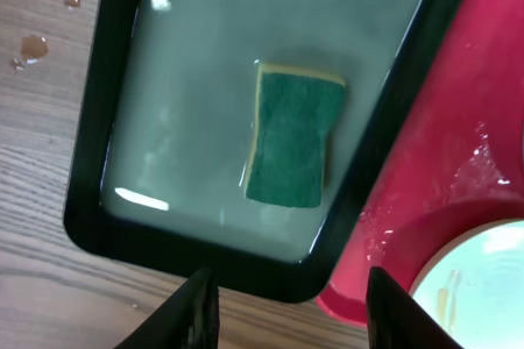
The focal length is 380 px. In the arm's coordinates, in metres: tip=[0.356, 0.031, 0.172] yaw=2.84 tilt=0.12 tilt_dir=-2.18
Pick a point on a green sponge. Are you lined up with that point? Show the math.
Green sponge: pixel (298, 93)
Going straight down, the gripper lands at: (283, 126)
Offset right in the picture ≈ 0.010 m
Offset up in the picture ≈ 0.022 m
Picture right, in the arm's axes = (cos(yaw), sin(yaw)) = (cos(2.84), sin(2.84)) = (-0.955, 0.297)
Picture up, in the arm's axes = (-sin(yaw), cos(yaw)) = (-0.297, -0.955)
Move = offset right * picture right + offset up * picture up = 0.010 * (-0.955, 0.297) + 0.022 * (-0.297, -0.955) = (-0.016, -0.018) m
New position = tip + move = (0.356, 0.031) + (-0.016, -0.018) = (0.340, 0.013) m
Length of the move = sqrt((-0.016)^2 + (-0.018)^2) = 0.024 m
Lined up (within 0.02 m)? 0.024 >= 0.02, so no
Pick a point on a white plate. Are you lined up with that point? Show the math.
White plate: pixel (518, 286)
Going straight down, the gripper lands at: (283, 126)
Offset right in the picture ≈ 0.201 m
Offset up in the picture ≈ -0.149 m
Picture right, in the arm's axes = (cos(yaw), sin(yaw)) = (cos(2.84), sin(2.84)) = (-0.955, 0.297)
Picture up, in the arm's axes = (-sin(yaw), cos(yaw)) = (-0.297, -0.955)
Move = offset right * picture right + offset up * picture up = 0.201 * (-0.955, 0.297) + (-0.149) * (-0.297, -0.955) = (-0.148, 0.202) m
New position = tip + move = (0.356, 0.031) + (-0.148, 0.202) = (0.208, 0.233) m
Length of the move = sqrt((-0.148)^2 + 0.202^2) = 0.250 m
Lined up (within 0.02 m)? 0.250 >= 0.02, so no
